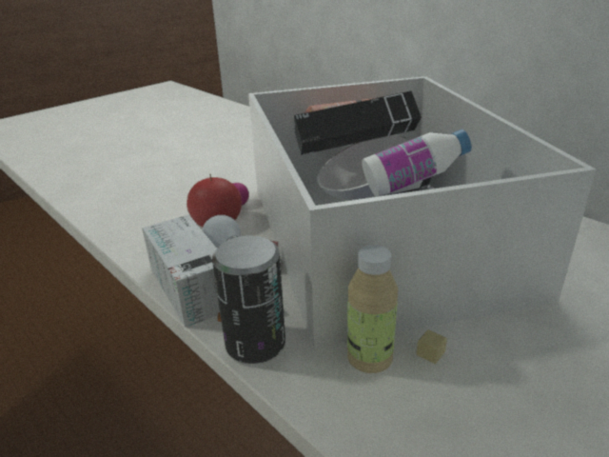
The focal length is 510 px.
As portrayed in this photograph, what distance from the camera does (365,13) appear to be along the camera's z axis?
1.165 m

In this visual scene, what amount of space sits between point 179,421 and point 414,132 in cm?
119.5

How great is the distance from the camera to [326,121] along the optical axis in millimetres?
705

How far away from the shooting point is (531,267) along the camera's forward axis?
22.16 inches

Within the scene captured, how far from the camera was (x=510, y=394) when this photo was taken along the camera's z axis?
485 millimetres

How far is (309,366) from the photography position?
1.724ft

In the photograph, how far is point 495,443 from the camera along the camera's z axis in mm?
441

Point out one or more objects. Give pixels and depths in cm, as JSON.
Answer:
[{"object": "can", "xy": [250, 298], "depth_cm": 48.2}, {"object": "box", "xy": [356, 122], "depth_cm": 70.7}, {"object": "block", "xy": [431, 347], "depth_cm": 51.4}, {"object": "bottle", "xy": [372, 311], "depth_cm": 47.4}]

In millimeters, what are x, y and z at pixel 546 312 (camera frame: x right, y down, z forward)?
(279, 97, 585)

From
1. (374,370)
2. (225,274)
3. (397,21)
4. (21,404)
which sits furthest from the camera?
(21,404)

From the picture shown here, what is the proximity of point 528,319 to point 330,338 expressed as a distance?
0.229 meters

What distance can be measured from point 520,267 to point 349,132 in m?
0.286

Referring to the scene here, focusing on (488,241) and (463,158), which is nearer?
(488,241)

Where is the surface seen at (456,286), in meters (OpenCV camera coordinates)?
(0.165, 0.062, 0.550)

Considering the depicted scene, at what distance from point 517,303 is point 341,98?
427 millimetres

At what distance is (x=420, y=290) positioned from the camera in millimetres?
541

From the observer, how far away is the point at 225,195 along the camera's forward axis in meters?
0.732

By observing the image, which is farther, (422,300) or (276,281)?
(422,300)
